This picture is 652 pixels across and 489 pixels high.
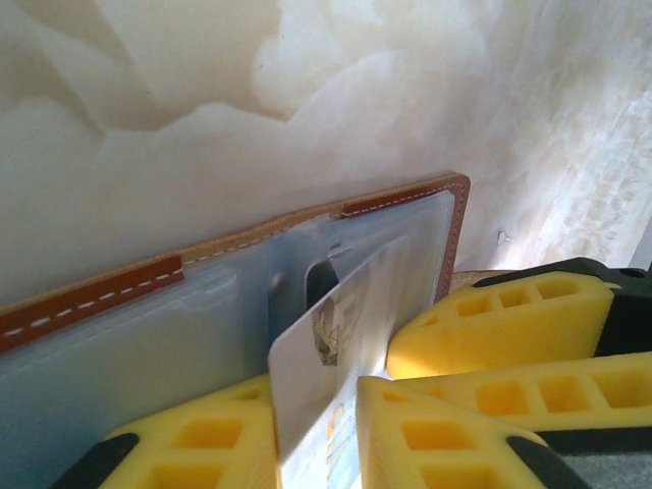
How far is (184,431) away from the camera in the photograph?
68 millimetres

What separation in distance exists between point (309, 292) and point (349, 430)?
4.6 centimetres

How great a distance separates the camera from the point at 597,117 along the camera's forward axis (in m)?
0.208

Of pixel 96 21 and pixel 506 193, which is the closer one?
pixel 96 21

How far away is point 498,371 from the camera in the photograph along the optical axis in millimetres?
93

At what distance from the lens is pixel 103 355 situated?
2.49 inches

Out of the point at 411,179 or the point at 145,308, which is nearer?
the point at 145,308

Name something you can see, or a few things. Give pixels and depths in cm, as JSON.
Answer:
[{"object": "open card holder", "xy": [93, 300], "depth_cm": 6.1}]

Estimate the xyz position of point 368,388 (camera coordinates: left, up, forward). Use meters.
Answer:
(-0.010, -0.029, 0.081)

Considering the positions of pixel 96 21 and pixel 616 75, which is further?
pixel 616 75

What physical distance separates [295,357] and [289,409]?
1.2 cm

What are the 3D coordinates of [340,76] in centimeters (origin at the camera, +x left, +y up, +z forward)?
(-0.5, 3.6, 8.5)

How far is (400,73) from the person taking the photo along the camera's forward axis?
0.097m

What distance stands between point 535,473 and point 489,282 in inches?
3.27

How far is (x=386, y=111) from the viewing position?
99mm

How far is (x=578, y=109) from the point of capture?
0.185 m

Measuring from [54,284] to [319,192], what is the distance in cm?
5.5

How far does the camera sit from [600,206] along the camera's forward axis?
283mm
